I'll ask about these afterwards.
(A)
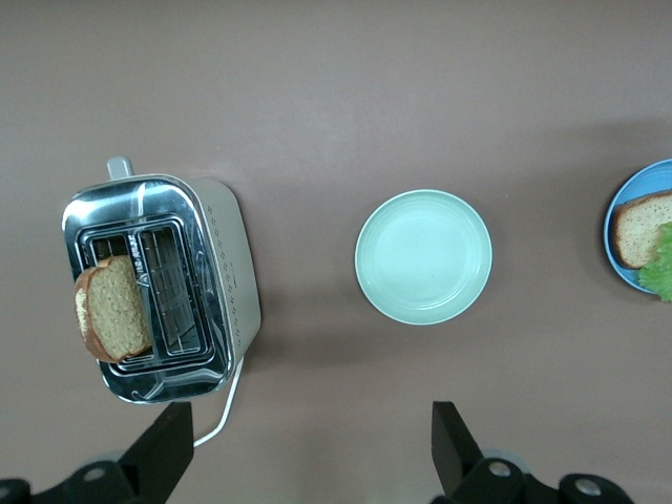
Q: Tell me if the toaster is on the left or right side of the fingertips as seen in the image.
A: left
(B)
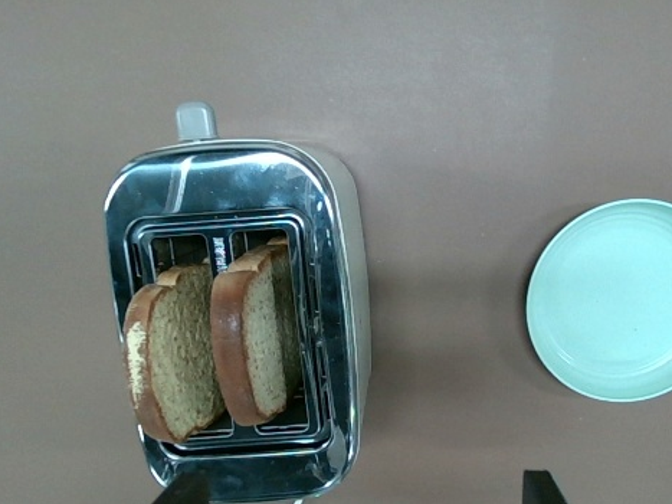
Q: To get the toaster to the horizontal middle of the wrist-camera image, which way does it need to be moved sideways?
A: right
